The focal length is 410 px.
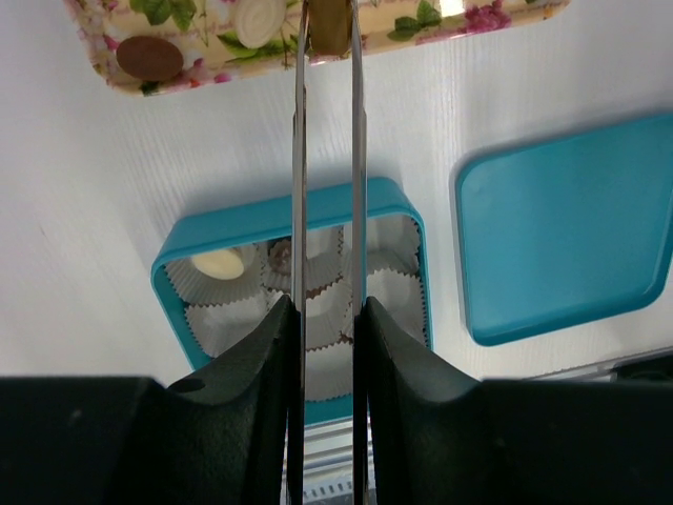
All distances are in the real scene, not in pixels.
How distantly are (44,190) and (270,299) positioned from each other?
17.7cm

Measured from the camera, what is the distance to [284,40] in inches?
10.03

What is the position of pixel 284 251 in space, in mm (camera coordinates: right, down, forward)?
(-39, -2, 307)

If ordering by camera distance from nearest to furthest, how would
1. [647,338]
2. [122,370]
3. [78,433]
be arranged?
1. [78,433]
2. [122,370]
3. [647,338]

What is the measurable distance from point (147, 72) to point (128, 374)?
0.885 ft

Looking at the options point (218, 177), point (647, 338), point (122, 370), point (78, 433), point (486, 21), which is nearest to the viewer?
point (78, 433)

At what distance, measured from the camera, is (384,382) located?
8.0 centimetres

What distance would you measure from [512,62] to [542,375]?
319 mm

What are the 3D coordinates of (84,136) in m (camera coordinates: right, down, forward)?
(-0.169, -0.079, 0.273)

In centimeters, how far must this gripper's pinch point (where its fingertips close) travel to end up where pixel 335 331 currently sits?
20.1

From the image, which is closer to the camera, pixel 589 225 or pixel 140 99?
pixel 140 99

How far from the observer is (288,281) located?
1.039 feet

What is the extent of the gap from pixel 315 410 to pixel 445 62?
0.969ft

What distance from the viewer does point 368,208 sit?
0.857ft

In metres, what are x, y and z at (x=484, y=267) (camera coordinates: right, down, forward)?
(0.127, 0.011, 0.358)

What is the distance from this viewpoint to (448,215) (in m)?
0.330

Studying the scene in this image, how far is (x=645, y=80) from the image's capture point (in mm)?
293

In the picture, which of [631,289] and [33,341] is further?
[631,289]

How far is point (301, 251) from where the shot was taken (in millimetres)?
139

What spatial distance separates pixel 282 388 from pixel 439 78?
251mm

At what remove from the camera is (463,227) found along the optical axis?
1.089 ft

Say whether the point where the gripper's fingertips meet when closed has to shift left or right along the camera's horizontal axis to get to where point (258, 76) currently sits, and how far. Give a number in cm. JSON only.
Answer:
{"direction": "left", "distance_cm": 4.5}

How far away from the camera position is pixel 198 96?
0.880ft

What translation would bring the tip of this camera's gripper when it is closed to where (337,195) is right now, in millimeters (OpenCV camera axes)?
(3, -60, 141)

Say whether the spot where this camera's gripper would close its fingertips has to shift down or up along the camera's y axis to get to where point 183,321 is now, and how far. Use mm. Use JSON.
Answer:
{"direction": "down", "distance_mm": 32}

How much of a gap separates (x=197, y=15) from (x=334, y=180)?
135 millimetres

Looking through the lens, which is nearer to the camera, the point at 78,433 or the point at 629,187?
the point at 78,433
